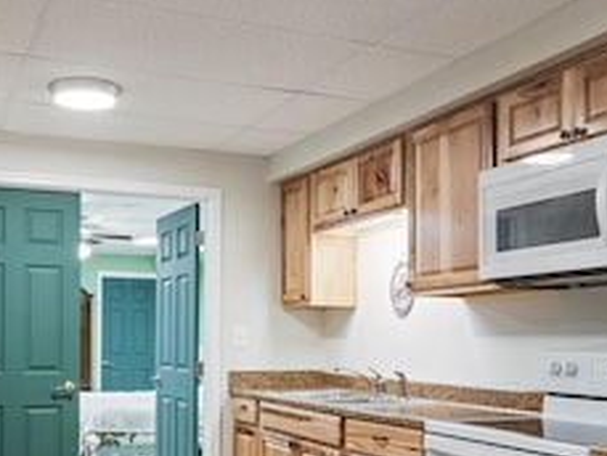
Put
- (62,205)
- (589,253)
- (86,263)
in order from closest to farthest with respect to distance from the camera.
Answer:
(589,253) < (62,205) < (86,263)

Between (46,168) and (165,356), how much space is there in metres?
1.58

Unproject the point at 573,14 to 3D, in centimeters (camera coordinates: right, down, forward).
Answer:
(88, -69, 288)

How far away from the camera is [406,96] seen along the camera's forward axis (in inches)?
147

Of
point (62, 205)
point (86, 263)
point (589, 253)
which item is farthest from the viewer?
point (86, 263)

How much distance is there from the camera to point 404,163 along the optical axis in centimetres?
385

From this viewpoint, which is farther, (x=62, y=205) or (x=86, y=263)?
(x=86, y=263)

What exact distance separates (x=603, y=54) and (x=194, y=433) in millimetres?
3019

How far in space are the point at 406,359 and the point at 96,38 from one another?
2285 mm

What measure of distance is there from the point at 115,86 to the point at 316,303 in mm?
1770

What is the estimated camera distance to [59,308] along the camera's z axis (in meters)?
4.24

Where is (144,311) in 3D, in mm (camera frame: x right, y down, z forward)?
(-2087, 1098, 9653)

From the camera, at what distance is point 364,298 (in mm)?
4599

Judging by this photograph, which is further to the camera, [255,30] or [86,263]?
[86,263]

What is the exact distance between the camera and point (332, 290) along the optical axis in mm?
4572

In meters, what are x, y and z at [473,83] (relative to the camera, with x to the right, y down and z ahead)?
(0.65, -0.55, 3.31)

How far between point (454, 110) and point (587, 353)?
3.90 feet

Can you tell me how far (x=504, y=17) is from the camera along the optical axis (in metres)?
3.00

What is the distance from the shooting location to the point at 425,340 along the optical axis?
159 inches

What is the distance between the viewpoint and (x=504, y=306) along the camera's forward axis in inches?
141

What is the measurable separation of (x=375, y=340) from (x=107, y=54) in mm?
2211

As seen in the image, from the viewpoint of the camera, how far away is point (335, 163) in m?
4.43
